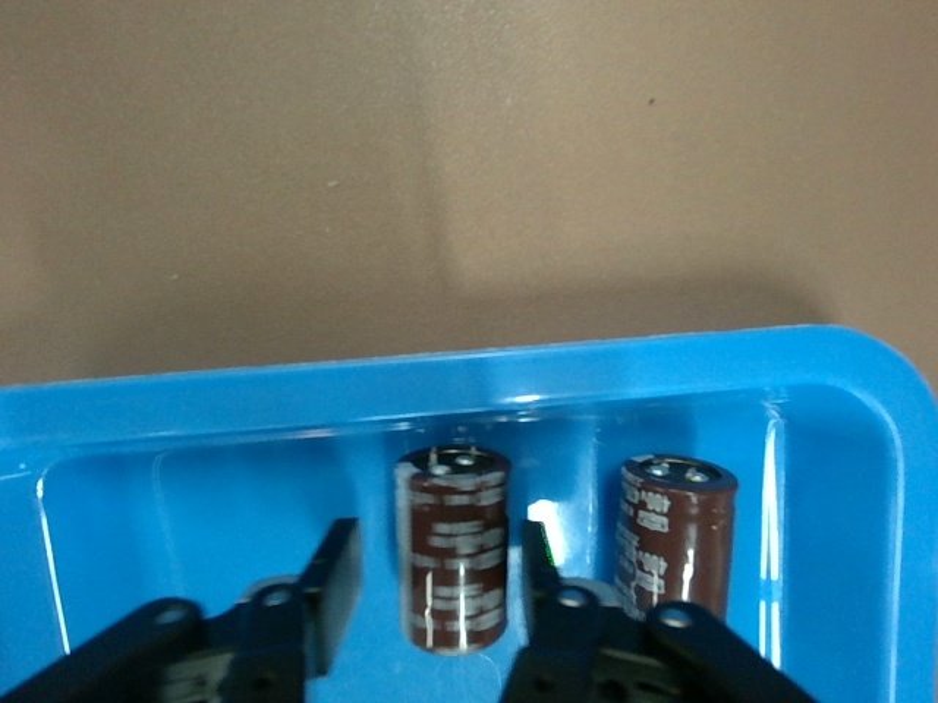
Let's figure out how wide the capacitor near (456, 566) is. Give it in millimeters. ~28 millimeters
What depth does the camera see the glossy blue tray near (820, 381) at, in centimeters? ~13.4 centimeters
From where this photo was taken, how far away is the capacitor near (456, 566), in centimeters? ~14.0 centimeters
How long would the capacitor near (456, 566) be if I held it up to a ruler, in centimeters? ~5.2 centimeters
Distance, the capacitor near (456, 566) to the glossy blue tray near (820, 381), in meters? ~0.098 meters
